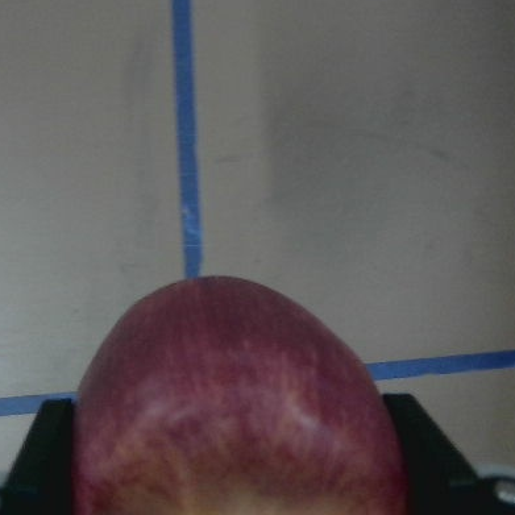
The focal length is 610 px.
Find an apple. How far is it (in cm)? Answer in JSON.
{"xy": [224, 403], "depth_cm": 12.3}
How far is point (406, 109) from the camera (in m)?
0.312
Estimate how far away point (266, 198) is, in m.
0.313
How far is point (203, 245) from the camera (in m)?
0.314
